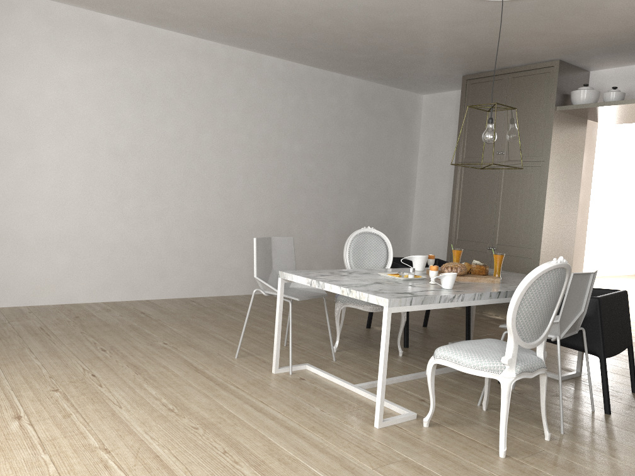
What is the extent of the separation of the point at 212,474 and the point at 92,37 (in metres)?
3.80

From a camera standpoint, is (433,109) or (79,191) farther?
(433,109)

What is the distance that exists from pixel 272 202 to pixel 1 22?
2726 millimetres

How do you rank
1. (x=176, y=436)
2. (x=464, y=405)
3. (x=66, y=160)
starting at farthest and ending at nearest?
(x=66, y=160) > (x=464, y=405) > (x=176, y=436)

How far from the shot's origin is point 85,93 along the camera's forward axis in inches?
177

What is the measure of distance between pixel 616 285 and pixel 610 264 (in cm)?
160

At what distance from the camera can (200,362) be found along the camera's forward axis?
128 inches

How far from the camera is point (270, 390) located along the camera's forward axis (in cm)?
286

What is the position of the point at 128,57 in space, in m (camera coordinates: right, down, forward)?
(-1.58, -1.51, 4.68)

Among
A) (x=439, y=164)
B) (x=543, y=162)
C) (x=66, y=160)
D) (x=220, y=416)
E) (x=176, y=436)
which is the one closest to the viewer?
(x=176, y=436)

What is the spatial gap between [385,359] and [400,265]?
1653 mm

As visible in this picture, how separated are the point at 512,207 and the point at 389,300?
3269mm

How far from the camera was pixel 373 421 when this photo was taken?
2550 mm

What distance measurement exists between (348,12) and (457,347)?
2.71 m

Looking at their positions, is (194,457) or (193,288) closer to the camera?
(194,457)

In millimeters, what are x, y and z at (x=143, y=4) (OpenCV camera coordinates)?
(-1320, -1768, 4237)

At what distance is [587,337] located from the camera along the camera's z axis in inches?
116

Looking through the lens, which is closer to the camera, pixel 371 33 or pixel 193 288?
pixel 371 33

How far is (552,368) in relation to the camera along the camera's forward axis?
3.68 meters

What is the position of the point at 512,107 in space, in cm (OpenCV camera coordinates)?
(117, -78, 334)

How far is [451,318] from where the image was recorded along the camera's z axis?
511cm

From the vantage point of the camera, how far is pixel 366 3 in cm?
387

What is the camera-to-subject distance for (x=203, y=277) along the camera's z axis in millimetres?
5296
